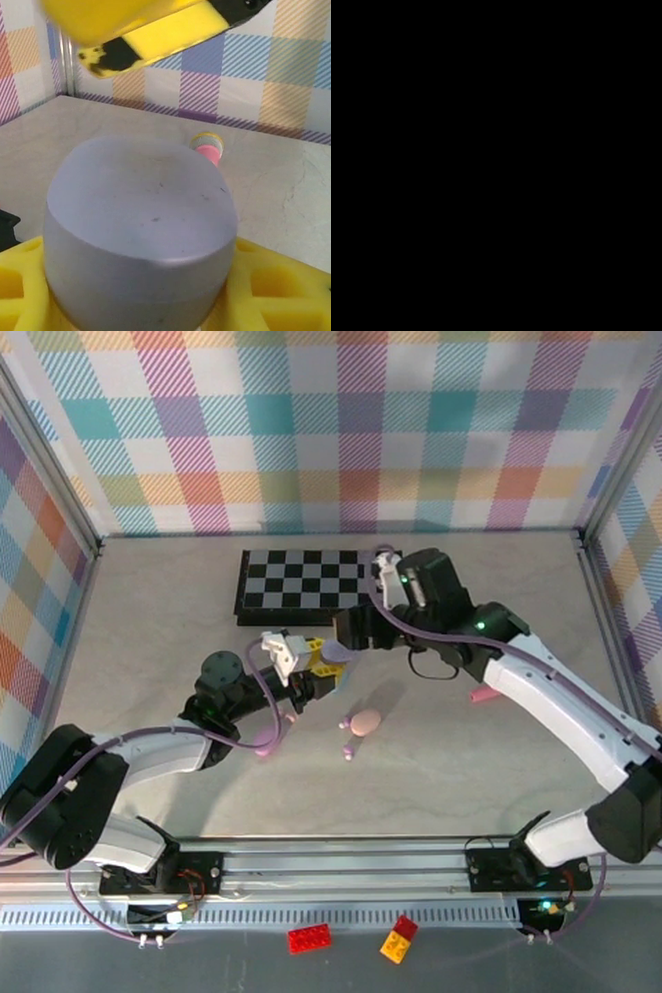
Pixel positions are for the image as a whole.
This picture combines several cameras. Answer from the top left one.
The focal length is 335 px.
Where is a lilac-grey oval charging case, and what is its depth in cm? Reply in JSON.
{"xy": [140, 220], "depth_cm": 5.7}
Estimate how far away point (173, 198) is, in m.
0.06
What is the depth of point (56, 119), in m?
0.69
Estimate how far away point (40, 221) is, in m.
0.41
